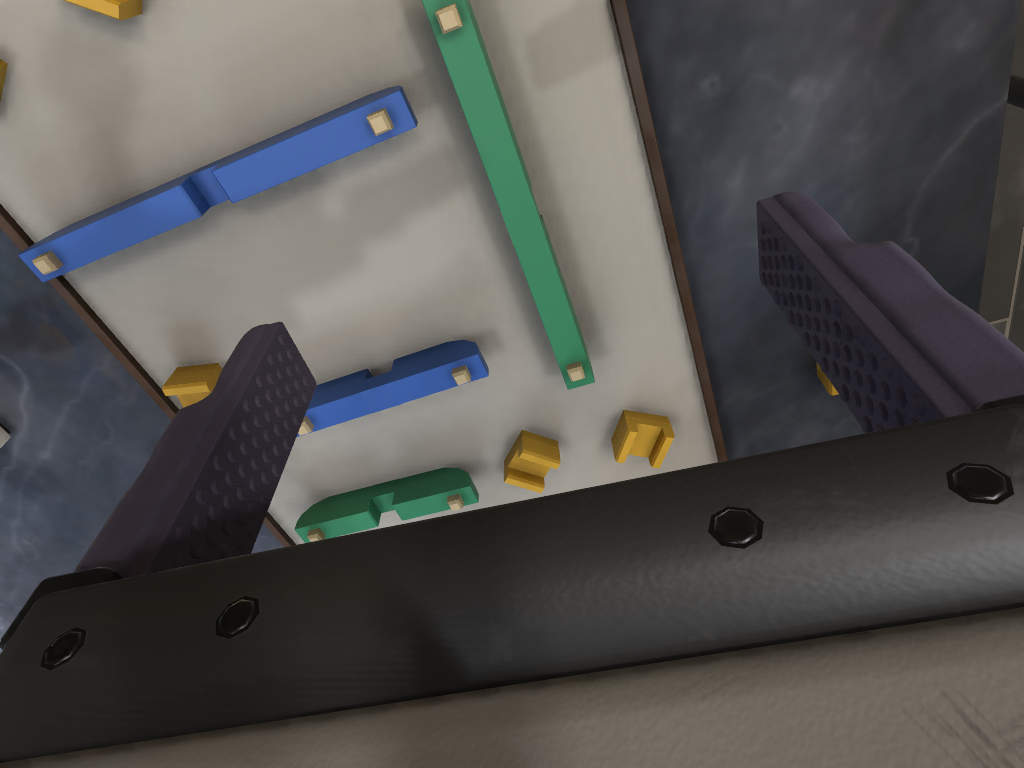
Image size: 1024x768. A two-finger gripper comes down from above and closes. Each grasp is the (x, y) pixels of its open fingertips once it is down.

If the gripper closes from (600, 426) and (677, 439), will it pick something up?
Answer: Yes

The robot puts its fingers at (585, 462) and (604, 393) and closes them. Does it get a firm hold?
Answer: No

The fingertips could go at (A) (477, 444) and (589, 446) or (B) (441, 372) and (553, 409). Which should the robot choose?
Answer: A

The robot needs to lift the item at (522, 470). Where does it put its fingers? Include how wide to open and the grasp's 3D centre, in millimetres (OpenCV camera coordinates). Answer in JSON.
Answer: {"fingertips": [[496, 444], [565, 464]], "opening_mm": 49, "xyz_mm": [13, 46, 418]}

